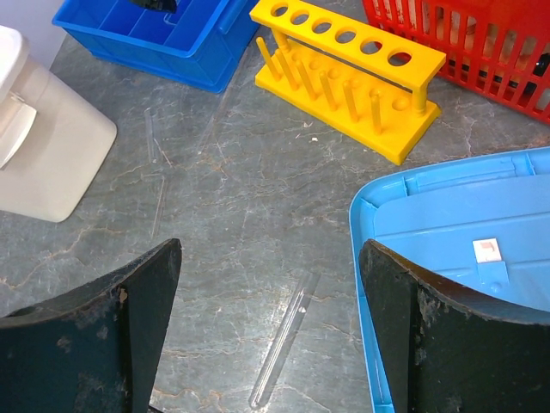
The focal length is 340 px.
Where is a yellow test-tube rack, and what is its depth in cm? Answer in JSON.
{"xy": [387, 116], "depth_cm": 37.9}
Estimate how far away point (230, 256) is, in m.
0.406
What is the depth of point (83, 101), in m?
0.486
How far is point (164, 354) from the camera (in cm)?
39.6
